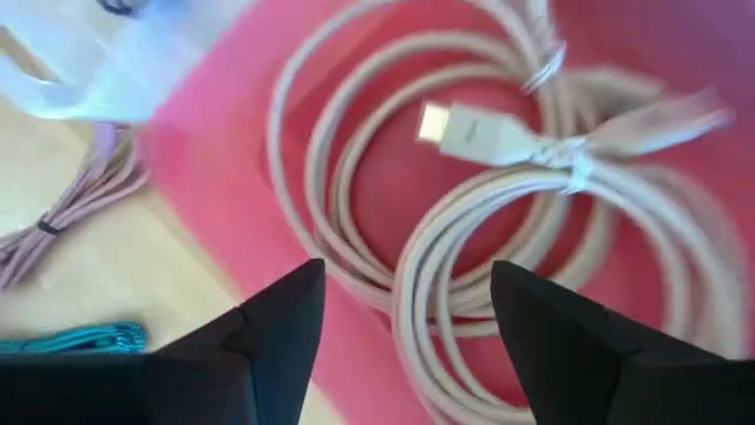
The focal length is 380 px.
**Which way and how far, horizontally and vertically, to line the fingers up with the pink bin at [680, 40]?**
0.104 m right, 0.066 m up

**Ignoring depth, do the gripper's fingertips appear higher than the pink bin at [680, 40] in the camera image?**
no

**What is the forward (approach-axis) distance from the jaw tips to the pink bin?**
0.062 m

